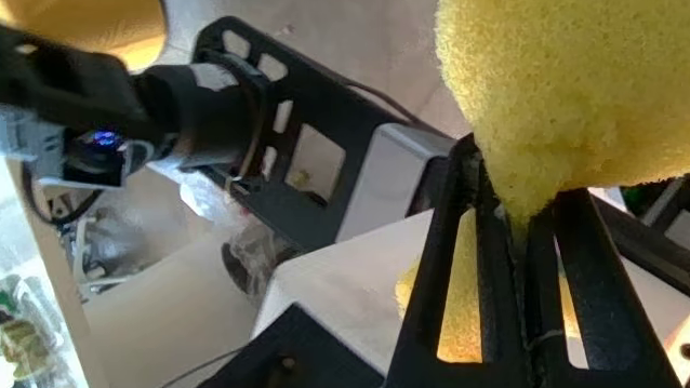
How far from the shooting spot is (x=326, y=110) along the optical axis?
58.1 cm

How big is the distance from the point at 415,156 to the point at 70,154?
235 millimetres

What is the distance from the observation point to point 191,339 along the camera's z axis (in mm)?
1724

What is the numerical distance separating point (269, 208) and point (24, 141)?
0.223 meters

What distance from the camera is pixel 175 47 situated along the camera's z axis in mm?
2320

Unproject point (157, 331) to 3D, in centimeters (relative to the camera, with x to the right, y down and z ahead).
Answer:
(-43.4, 32.4, 172.6)

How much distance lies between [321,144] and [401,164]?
86 millimetres

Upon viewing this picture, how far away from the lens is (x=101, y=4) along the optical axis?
2.148 meters

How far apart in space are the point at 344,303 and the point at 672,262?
31.4cm

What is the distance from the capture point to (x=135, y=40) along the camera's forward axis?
2.249m

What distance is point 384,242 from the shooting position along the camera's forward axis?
0.364m

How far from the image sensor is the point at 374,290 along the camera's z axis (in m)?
0.324

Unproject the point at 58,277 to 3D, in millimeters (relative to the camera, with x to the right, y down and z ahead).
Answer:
(-525, 155, 1385)

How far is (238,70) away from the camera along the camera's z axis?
617 mm

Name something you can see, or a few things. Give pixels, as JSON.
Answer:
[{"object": "yellow sponge", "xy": [633, 10]}]
